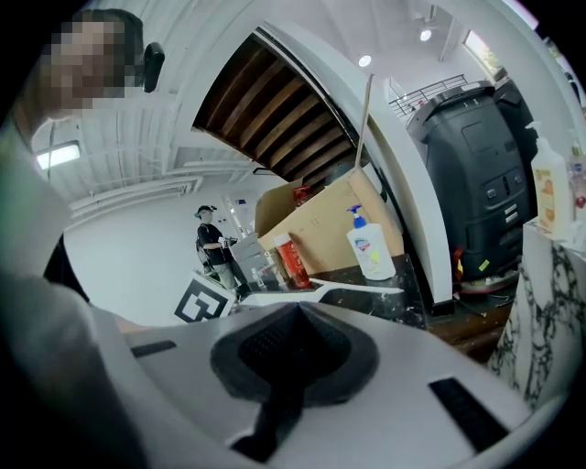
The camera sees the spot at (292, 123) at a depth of 1.45m.
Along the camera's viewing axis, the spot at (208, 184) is 2.55m out.
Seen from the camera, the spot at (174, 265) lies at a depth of 1.74m.
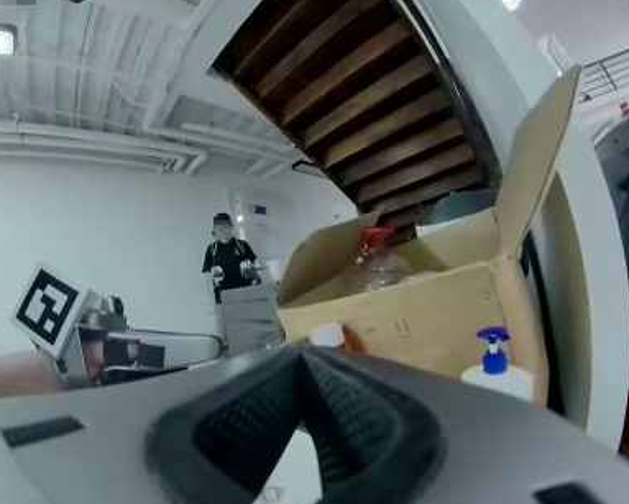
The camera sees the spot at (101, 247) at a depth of 1.83m.
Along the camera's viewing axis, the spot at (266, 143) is 2.51m out.
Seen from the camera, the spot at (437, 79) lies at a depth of 1.34m.
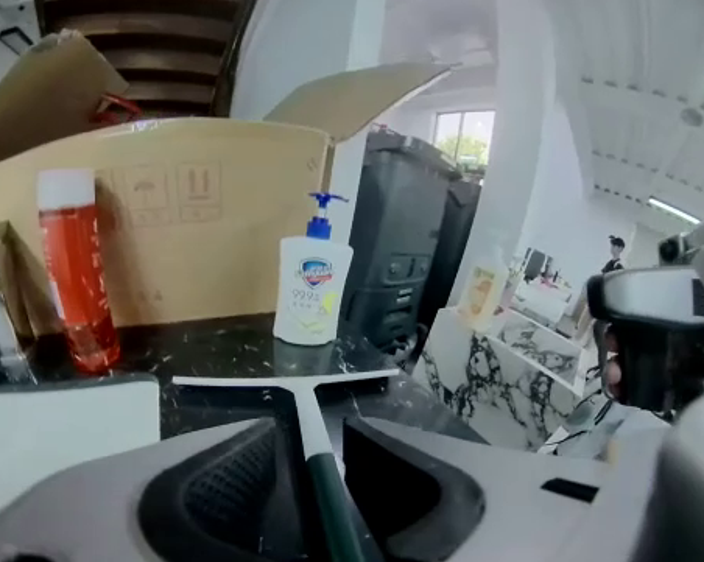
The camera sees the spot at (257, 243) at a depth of 0.30m.
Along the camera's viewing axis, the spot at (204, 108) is 1.49m out.
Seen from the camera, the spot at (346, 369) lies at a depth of 0.28m.
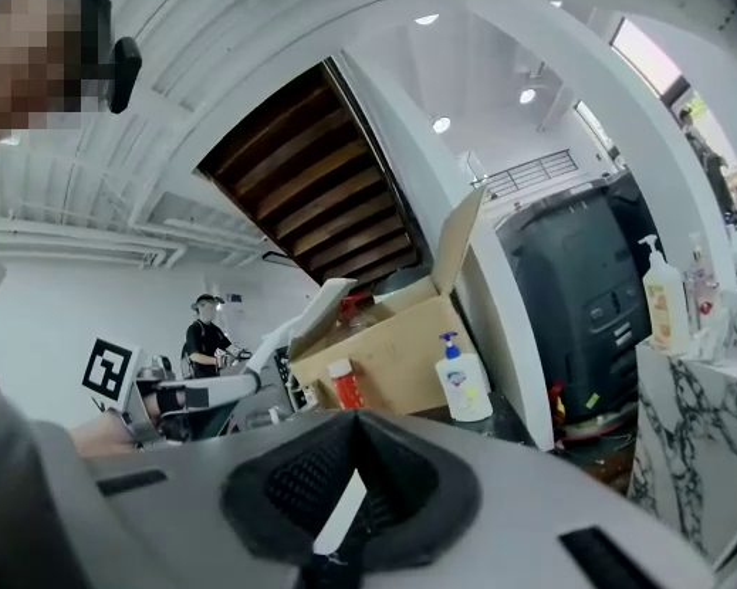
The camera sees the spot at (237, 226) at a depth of 2.44m.
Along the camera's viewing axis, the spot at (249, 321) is 2.88m out.
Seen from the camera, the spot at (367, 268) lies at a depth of 2.64m.
